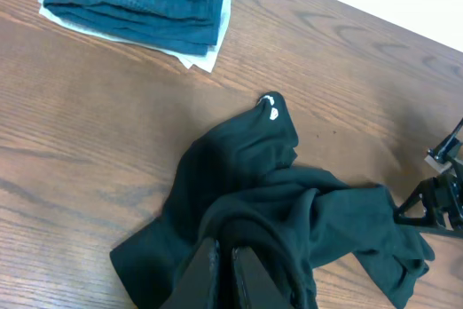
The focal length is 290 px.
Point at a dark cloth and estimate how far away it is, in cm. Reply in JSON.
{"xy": [167, 19], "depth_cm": 43.6}
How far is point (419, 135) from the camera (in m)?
0.579
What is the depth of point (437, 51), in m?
0.704
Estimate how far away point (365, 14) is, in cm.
67.6
